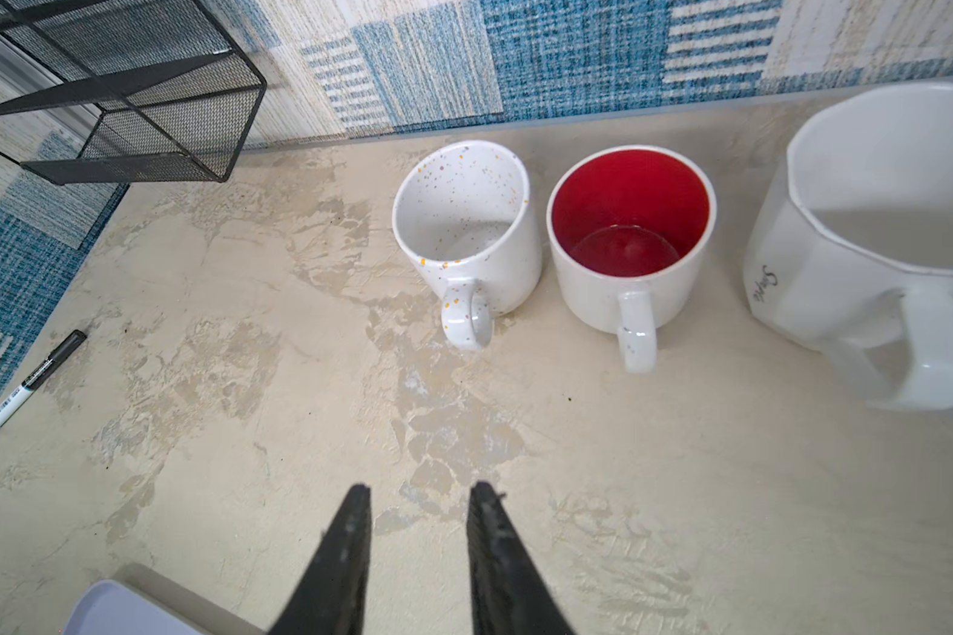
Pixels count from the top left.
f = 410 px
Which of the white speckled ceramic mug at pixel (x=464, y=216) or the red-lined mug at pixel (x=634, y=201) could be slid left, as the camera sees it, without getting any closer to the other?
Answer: The white speckled ceramic mug.
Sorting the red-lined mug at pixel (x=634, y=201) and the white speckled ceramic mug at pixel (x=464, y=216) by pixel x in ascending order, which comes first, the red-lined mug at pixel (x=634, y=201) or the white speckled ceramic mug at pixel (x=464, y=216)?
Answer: The white speckled ceramic mug.
